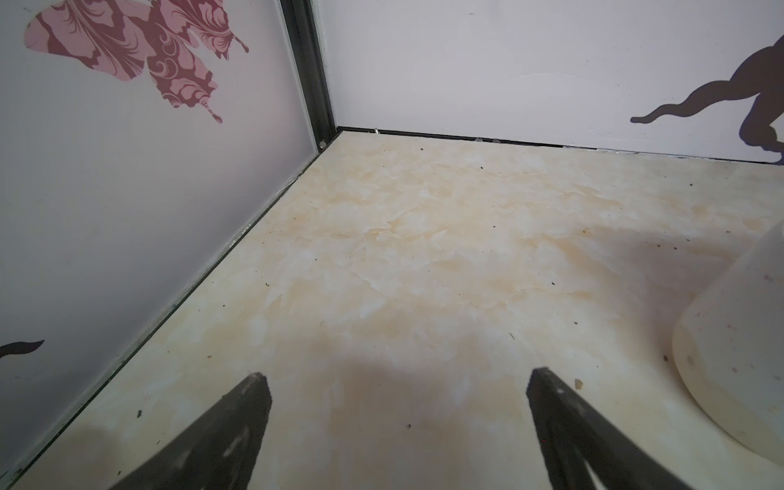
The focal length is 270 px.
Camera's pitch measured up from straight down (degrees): 45
